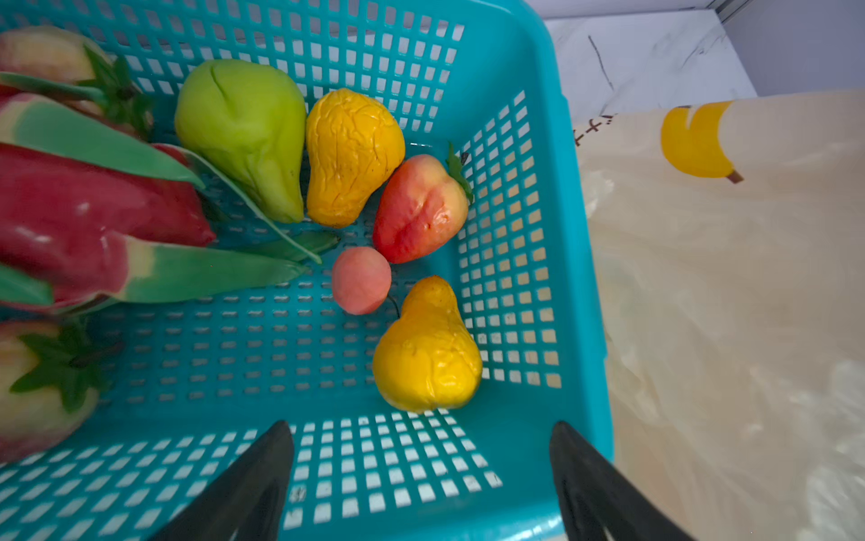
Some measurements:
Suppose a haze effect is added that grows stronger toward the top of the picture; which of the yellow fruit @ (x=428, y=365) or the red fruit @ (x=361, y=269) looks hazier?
the red fruit
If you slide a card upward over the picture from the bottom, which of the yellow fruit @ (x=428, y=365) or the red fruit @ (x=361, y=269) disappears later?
the red fruit
